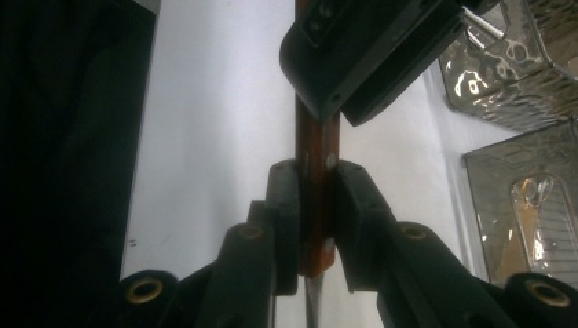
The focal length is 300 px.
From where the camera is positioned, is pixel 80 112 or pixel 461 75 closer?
pixel 80 112

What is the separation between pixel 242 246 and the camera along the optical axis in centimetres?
6.3

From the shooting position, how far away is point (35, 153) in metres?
0.15

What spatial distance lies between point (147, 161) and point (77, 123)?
7.4cm

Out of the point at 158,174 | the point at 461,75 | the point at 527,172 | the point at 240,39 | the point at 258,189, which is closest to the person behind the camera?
the point at 158,174

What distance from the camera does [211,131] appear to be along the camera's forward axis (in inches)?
5.75

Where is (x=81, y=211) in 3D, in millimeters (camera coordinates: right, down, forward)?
(-106, 24, 153)

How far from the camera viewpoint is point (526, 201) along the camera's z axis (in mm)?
209

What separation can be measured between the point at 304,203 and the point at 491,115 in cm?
27.4

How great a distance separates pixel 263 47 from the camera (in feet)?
0.58

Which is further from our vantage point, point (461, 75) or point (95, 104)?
point (461, 75)

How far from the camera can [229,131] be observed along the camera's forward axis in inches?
5.95

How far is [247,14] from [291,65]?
0.436 ft

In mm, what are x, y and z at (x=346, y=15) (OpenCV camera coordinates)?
(12, -32, 64)

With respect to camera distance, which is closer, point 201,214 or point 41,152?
point 201,214

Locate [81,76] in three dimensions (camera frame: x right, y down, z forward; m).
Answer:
(-0.122, -0.052, 0.175)

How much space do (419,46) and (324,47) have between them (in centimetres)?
3.4

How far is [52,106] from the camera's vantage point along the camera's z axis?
16.2 cm

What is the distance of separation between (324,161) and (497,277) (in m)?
0.21

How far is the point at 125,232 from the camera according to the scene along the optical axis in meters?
0.12

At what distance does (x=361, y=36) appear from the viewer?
61mm

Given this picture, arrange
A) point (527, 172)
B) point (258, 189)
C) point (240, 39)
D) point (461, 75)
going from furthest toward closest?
point (461, 75)
point (527, 172)
point (240, 39)
point (258, 189)
